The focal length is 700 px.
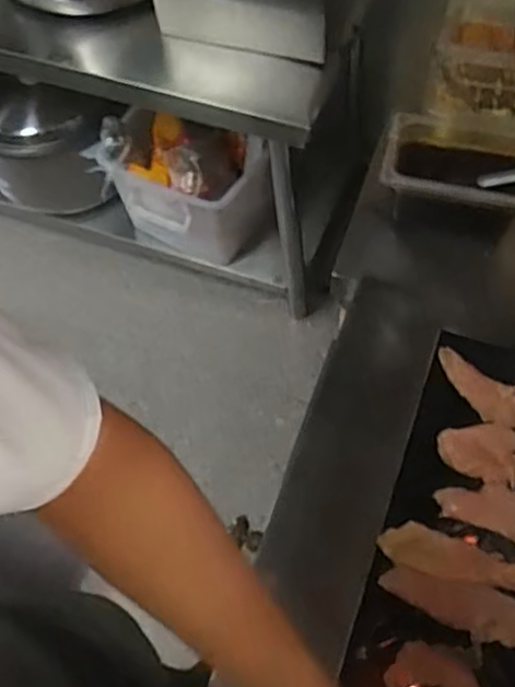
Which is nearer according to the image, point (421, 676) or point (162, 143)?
point (421, 676)

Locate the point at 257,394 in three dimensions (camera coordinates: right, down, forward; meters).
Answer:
(0.000, 0.120, 1.675)

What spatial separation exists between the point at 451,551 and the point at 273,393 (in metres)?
1.037

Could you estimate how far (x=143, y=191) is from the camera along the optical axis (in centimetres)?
149.5

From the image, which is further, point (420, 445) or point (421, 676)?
point (420, 445)

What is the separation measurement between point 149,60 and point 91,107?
0.324m

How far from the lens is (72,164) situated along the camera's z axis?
153.6 centimetres

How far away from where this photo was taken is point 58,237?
72.75 inches

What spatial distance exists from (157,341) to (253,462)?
1.328ft

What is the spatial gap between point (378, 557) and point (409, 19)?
1192 millimetres

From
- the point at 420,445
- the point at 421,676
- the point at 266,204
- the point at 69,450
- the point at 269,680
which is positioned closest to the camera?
the point at 69,450

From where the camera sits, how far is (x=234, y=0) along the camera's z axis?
110.2cm

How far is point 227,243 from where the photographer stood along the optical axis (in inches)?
67.80

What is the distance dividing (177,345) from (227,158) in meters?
0.486

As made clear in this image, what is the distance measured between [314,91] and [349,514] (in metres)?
0.677

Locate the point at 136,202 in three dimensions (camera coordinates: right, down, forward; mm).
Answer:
(-260, -302, 1514)

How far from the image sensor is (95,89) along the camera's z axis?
1.131 metres

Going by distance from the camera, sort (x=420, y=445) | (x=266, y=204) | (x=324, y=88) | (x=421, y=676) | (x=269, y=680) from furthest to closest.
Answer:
1. (x=266, y=204)
2. (x=324, y=88)
3. (x=420, y=445)
4. (x=421, y=676)
5. (x=269, y=680)

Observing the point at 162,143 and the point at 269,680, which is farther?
the point at 162,143

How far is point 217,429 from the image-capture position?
65.82 inches

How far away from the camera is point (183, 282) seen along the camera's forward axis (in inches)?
70.34

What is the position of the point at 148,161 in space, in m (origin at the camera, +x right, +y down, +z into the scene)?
(-0.227, -0.378, 1.460)

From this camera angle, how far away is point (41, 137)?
149.7 cm
